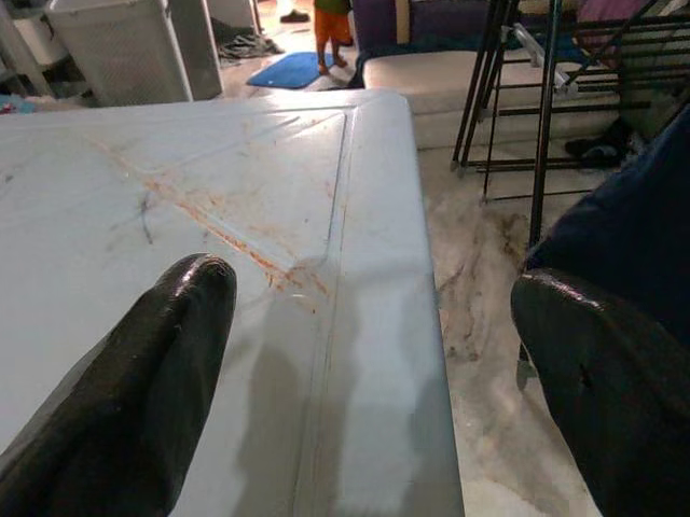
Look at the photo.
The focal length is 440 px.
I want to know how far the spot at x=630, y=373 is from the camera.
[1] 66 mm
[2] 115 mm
[1] 66 mm
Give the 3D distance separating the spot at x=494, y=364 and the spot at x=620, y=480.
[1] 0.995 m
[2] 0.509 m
[1] 0.995 m
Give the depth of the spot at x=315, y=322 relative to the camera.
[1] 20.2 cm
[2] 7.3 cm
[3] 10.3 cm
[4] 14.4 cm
[4] 14.4 cm
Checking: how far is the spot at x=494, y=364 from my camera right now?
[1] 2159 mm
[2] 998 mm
[2] 998 mm
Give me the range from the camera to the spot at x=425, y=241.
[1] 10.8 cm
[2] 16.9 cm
[2] 16.9 cm
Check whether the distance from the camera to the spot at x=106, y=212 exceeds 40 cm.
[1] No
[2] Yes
[1] No
